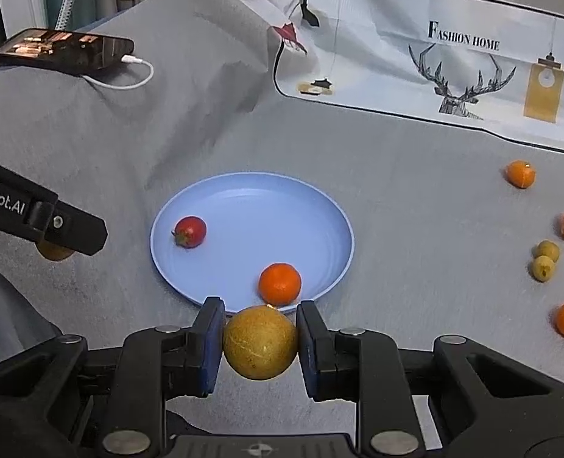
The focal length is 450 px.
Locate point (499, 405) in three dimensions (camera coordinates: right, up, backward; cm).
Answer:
(3.6, -2.9, -6.5)

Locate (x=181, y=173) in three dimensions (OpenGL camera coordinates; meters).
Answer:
(-0.117, 0.064, -0.523)

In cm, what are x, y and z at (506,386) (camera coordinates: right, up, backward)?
(4.4, -3.1, -7.7)

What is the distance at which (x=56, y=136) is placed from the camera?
38.4 centimetres

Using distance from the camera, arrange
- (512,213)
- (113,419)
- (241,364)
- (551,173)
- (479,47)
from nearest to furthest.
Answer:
(113,419) < (241,364) < (512,213) < (551,173) < (479,47)

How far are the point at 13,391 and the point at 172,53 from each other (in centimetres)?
51.1

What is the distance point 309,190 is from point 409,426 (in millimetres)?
442

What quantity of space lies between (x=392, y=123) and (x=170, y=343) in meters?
0.626

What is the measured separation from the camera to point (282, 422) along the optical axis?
33.1 cm

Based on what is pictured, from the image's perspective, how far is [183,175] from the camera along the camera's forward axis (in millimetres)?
523

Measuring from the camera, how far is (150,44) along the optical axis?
0.499 metres

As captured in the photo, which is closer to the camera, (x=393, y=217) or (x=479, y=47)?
(x=393, y=217)

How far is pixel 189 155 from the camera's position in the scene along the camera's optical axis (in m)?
0.535

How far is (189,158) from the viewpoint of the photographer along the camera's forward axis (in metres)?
0.536

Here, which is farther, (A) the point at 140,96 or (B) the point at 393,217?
(B) the point at 393,217

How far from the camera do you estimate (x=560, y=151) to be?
0.602 metres

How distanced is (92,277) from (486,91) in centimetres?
67.1

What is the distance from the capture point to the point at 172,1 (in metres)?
0.537

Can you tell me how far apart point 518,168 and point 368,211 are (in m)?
0.226

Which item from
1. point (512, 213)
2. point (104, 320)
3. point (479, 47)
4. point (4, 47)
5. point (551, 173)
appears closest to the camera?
point (104, 320)

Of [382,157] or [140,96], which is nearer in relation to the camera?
[140,96]

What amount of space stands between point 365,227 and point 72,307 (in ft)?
1.026

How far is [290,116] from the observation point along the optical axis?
0.669 meters
